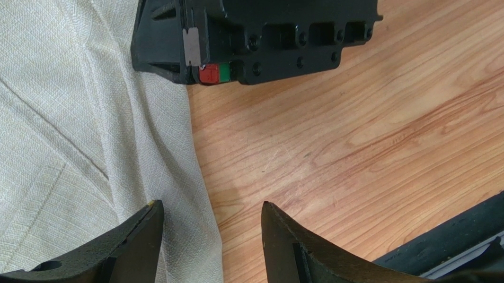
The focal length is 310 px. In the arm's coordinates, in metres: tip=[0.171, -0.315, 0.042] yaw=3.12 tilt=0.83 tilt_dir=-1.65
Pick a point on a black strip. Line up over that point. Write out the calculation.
Black strip: pixel (485, 220)
Going straight down, the gripper lands at: (208, 201)
Gap right in the picture ≈ 0.185 m
Gap up in the picture ≈ -0.014 m
Picture right, in the arm's axes = (cos(yaw), sin(yaw)) = (cos(3.12), sin(3.12)) = (-1.000, 0.022)
Picture up, in the arm's axes = (-sin(yaw), cos(yaw)) = (-0.022, -1.000)
Move = gap right × picture right + gap up × picture up = 0.185 × (-1.000, 0.022) + (-0.014) × (-0.022, -1.000) = (-0.185, 0.018) m
Target = tip + move = (0.171, -0.315) + (-0.185, 0.018) = (-0.014, -0.297) m
Length of the move = √((-0.185)² + 0.018²) = 0.186 m
Already lined up (within 0.02 m)? 0.186 ≥ 0.02, so no
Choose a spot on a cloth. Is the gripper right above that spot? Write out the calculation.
Cloth: pixel (50, 137)
Going straight down, the gripper lands at: (208, 201)
Gap right in the picture ≈ -0.091 m
Gap up in the picture ≈ 0.037 m
Picture right, in the arm's axes = (cos(yaw), sin(yaw)) = (cos(3.12), sin(3.12)) = (-1.000, 0.022)
Picture up, in the arm's axes = (-sin(yaw), cos(yaw)) = (-0.022, -1.000)
Move = gap right × picture right + gap up × picture up = -0.091 × (-1.000, 0.022) + 0.037 × (-0.022, -1.000) = (0.090, -0.039) m
Target = tip + move = (0.171, -0.315) + (0.090, -0.039) = (0.261, -0.354) m
Length of the move = √(0.090² + (-0.039)²) = 0.098 m
Lined up (within 0.02 m)? 0.098 ≥ 0.02, so no
